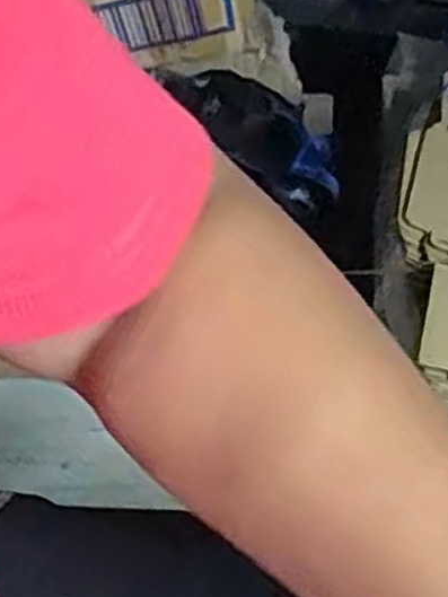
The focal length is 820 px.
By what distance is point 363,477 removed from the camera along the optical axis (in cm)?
20.5

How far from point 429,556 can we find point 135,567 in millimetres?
203

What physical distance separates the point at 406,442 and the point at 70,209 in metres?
0.107

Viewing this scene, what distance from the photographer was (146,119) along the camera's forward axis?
0.809 ft

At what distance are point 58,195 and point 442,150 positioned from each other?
400 mm

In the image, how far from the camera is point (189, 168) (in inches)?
9.88

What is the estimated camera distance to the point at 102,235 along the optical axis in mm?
226

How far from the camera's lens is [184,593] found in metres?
0.357

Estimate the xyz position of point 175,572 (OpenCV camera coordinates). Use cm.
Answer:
(-2.2, 12.3, 36.1)

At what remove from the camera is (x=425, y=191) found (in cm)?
54.7

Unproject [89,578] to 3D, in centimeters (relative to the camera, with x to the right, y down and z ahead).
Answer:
(-6.1, 12.7, 36.9)

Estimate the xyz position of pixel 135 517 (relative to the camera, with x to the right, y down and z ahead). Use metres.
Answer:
(-0.041, 0.102, 0.377)

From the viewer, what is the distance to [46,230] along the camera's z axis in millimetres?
215

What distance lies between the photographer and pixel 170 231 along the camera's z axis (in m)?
0.240

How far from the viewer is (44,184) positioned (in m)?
0.214
